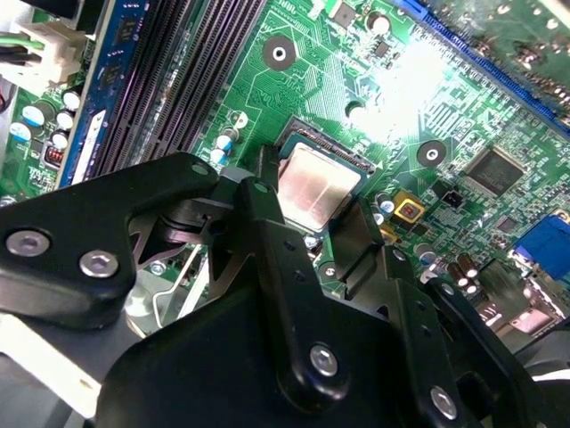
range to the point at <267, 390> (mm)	62
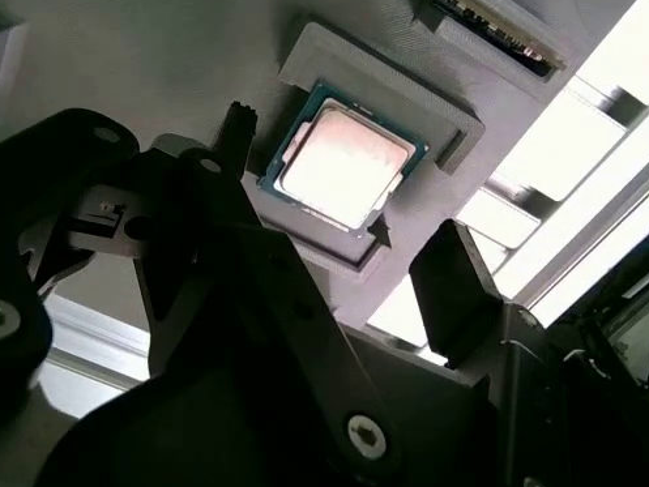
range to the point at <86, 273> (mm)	187
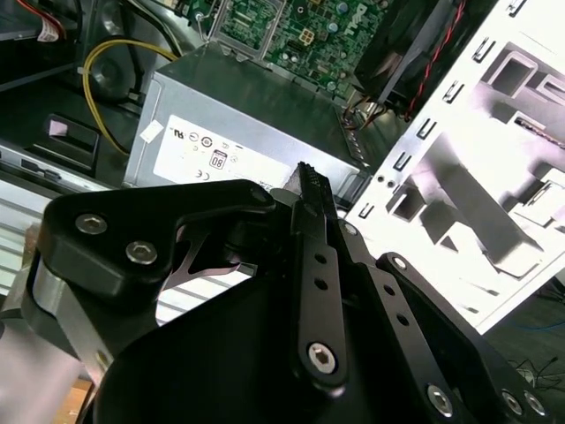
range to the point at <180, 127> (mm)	208
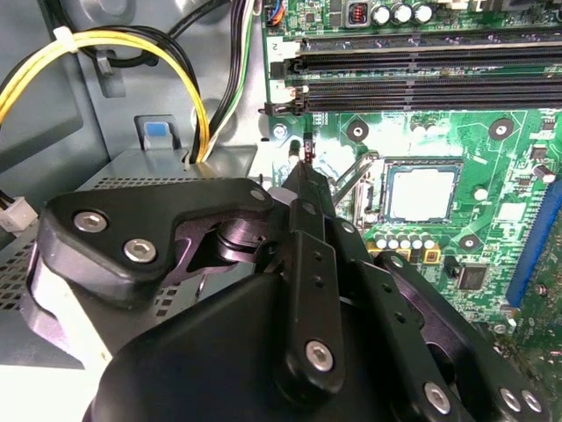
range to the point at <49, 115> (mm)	176
